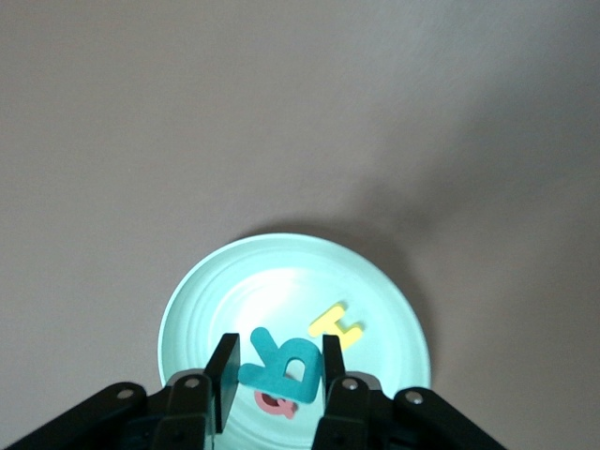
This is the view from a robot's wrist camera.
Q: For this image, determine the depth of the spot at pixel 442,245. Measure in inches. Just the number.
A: 10.3
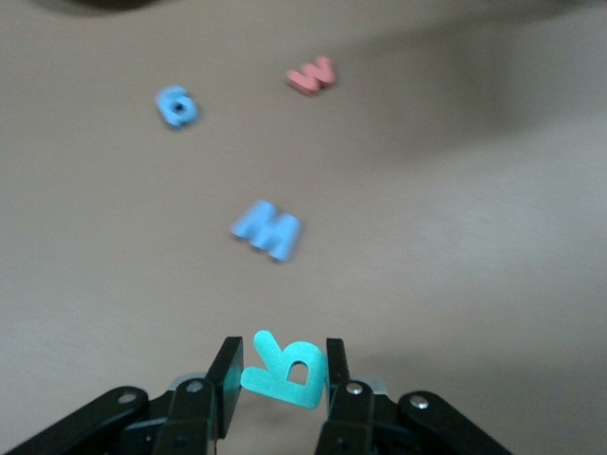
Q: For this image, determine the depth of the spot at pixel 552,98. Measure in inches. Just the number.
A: 11.4
